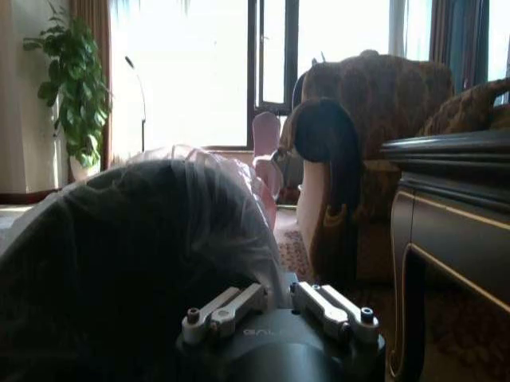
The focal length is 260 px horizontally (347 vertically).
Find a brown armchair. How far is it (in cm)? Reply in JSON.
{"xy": [365, 101], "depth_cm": 163.6}
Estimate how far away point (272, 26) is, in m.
3.682
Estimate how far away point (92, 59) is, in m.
3.125
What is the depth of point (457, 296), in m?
1.162
